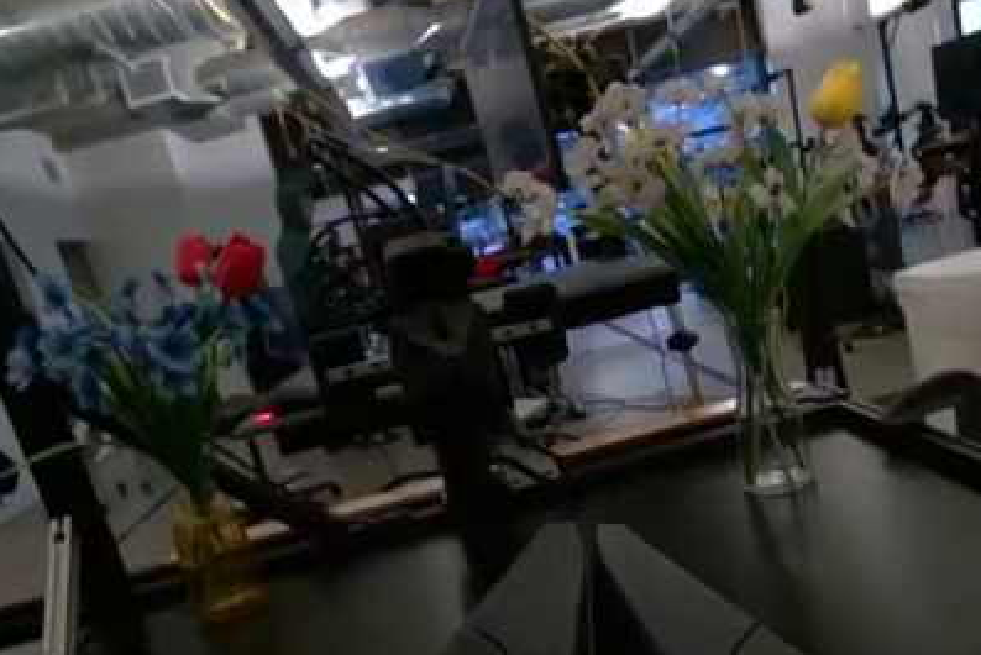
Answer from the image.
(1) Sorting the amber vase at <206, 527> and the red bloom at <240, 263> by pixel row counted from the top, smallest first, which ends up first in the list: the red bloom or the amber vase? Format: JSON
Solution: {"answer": "the red bloom"}
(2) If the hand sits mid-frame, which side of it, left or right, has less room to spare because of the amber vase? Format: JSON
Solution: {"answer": "left"}
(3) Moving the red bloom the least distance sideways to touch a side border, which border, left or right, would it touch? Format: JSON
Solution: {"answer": "left"}
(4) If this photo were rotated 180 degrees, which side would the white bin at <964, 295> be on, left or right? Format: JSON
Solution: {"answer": "left"}
